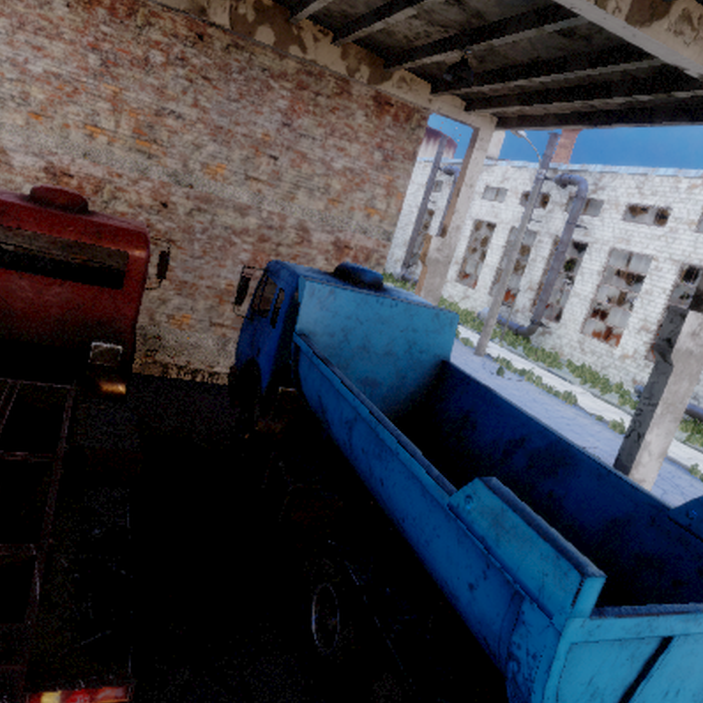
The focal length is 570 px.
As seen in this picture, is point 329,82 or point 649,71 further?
point 329,82

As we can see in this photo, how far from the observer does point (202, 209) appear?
40.6 feet

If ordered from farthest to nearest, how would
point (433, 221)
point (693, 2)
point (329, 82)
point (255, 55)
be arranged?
point (433, 221) > point (329, 82) > point (255, 55) > point (693, 2)

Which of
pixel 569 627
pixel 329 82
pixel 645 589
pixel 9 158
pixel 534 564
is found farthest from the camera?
pixel 329 82

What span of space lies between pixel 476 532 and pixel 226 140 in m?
10.5

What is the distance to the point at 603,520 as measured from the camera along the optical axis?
6.34 m

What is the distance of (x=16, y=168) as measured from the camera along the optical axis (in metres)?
10.8

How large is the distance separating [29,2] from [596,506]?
12435 millimetres

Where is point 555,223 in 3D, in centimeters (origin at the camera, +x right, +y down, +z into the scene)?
(1296, -826, 3598)

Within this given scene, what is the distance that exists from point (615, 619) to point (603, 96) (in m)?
8.68

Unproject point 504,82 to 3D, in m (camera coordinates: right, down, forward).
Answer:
(2.80, -4.97, 10.22)

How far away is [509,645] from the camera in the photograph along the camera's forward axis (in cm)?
388

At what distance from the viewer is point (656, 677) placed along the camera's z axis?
4.12 metres

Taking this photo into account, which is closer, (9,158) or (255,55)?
(9,158)

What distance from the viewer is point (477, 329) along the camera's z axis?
33.8 m

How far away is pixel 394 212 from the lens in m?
14.1

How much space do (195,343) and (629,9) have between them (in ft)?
34.6

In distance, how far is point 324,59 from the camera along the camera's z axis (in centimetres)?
1154

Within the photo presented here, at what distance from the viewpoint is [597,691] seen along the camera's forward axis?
153 inches

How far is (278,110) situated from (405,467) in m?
9.65

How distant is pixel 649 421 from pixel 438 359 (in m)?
3.19

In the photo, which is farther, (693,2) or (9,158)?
(9,158)

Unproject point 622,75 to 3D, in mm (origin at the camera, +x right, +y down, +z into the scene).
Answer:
(4309, -4425, 8906)
